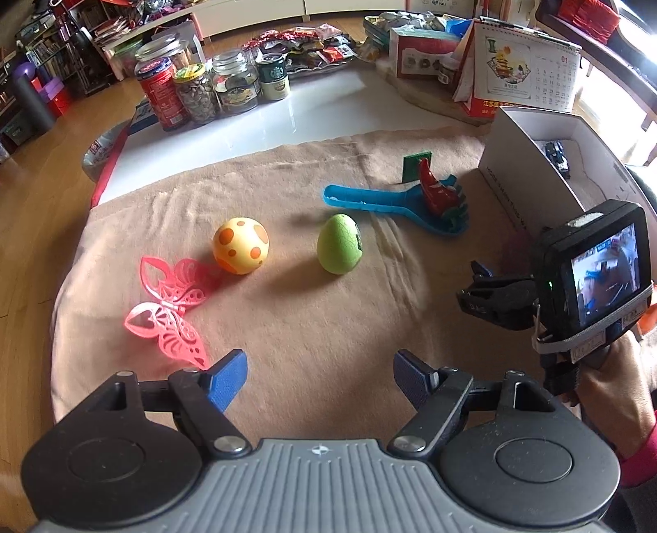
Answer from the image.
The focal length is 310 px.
sensor-to-green plate at pixel column 416, row 164 distance ... 368 mm
measured depth of the red toy at pixel column 433, row 190 ... 343 mm
farther item, pixel column 413, row 49 vs pixel column 567, row 291 ... pixel column 413, row 49
camera-nearest of pixel column 280, row 296 and pixel column 370, row 483 ... pixel column 370, row 483
lens-to-pixel column 496, row 66 distance ... 320 mm
